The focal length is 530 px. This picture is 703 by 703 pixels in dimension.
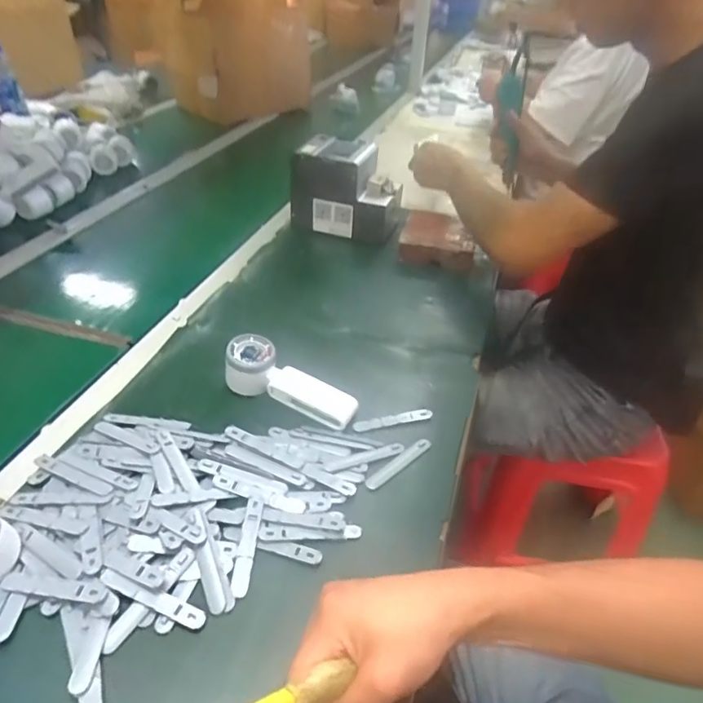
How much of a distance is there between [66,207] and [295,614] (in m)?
0.914

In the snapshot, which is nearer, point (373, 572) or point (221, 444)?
point (373, 572)

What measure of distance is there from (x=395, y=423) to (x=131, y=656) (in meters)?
0.338

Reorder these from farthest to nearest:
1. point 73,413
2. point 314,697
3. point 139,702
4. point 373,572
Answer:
point 73,413
point 373,572
point 139,702
point 314,697

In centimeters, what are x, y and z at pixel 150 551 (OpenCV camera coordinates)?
(-17.3, 17.2, 45.7)

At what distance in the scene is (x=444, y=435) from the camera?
61.0 centimetres

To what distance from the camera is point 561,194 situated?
0.712 m

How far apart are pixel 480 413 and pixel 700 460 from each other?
2.496 feet

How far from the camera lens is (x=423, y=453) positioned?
22.86 inches

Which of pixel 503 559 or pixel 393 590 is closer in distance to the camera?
pixel 393 590

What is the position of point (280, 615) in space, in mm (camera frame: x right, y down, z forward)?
(-59, 222, 448)

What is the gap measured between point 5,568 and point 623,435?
0.886 m

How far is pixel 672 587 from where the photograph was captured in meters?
0.364

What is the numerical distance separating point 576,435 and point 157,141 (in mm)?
1603

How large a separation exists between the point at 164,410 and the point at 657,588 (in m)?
0.544

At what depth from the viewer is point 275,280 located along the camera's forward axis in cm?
89.3

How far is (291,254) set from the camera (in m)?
0.948

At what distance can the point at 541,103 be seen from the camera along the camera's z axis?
1419 millimetres

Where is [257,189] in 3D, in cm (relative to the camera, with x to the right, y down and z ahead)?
(-28.7, -49.3, 161.9)

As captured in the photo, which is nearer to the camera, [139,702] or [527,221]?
[139,702]

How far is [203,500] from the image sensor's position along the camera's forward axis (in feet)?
1.658

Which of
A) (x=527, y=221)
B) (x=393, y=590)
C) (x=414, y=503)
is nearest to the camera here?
(x=393, y=590)

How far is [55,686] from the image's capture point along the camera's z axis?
413mm
